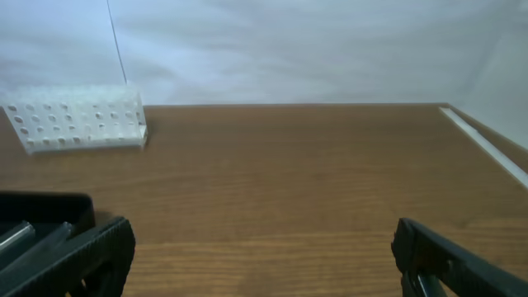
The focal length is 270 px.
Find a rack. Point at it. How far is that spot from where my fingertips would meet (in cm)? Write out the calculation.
Where the fingertips would meet: pixel (263, 234), depth ≈ 9.9 cm
Rack: pixel (78, 120), depth ≈ 41.8 cm
Forward = object depth - fingertip depth = 41.8 - 9.9 = 31.9 cm
Right of the fingertips ≈ -28.6 cm
Down from the fingertips ≈ -7.9 cm
Distance = sqrt(forward^2 + right^2 + down^2) = sqrt(31.9^2 + (-28.6)^2 + (-7.9)^2) = 43.6 cm
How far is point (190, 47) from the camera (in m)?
0.55
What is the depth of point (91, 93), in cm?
42.2
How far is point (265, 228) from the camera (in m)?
0.32
